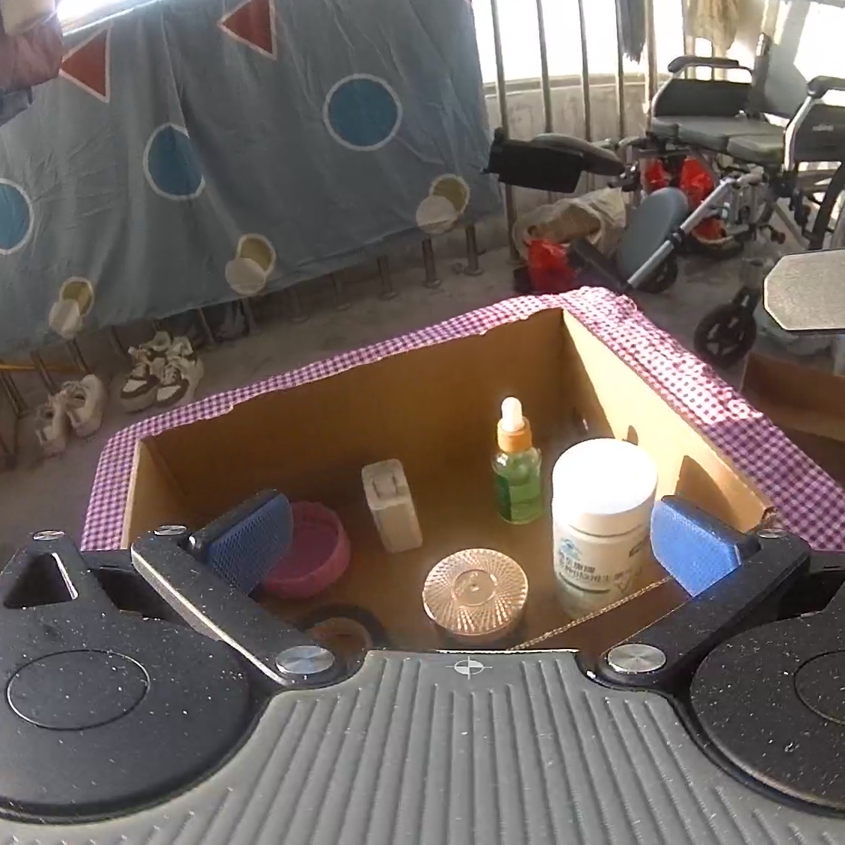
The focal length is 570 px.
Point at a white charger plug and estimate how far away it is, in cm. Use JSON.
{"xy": [392, 505], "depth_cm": 32.0}
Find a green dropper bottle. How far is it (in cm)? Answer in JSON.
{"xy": [516, 471], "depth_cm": 32.5}
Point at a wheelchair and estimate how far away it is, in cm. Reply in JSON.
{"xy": [760, 134], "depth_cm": 107.0}
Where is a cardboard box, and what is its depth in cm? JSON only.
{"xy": [394, 396], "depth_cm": 36.1}
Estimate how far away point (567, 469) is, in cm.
24.9
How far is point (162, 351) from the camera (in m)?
1.336
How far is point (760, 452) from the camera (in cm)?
38.1
